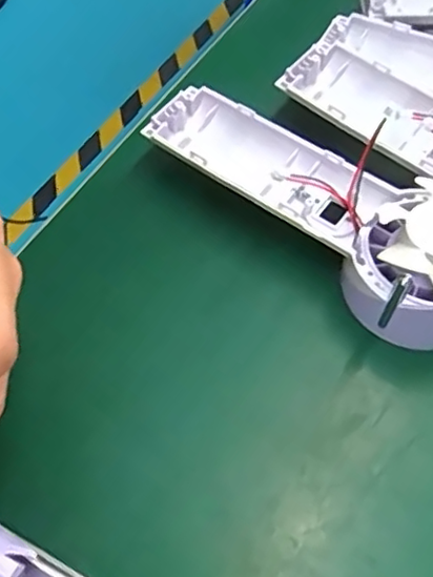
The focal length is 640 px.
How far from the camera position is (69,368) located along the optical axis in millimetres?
267

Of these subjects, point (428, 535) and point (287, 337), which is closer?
point (428, 535)

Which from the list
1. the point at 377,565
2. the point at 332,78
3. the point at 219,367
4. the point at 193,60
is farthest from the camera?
the point at 193,60

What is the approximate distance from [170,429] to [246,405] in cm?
3.3

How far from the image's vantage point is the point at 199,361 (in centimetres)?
27.9

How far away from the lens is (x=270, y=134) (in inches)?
12.26

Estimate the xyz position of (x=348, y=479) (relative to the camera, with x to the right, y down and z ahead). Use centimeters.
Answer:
(5.0, 7.3, 26.2)

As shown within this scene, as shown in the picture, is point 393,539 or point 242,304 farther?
point 242,304

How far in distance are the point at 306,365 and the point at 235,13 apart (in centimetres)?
130.9

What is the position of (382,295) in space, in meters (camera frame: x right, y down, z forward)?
(0.066, 0.002, 0.266)

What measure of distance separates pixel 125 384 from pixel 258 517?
0.236 feet

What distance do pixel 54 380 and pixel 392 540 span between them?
142 millimetres

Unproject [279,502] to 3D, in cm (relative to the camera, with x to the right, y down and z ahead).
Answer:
(2.3, 8.0, 25.5)

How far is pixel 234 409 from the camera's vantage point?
27.1 centimetres

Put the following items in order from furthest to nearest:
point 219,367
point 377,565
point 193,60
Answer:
1. point 193,60
2. point 219,367
3. point 377,565

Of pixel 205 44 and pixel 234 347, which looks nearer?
pixel 234 347

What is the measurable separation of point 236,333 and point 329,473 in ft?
0.223

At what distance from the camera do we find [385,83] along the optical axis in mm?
314

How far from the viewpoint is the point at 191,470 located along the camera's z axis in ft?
0.850

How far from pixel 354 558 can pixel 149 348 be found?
11.0cm

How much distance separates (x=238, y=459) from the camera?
0.262 meters

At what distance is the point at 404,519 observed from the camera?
25.6cm

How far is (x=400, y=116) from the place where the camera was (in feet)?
0.956
